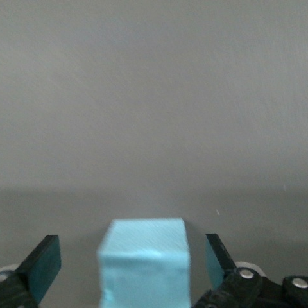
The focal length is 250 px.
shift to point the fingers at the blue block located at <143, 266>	0.3 inches right / 0.2 inches down.
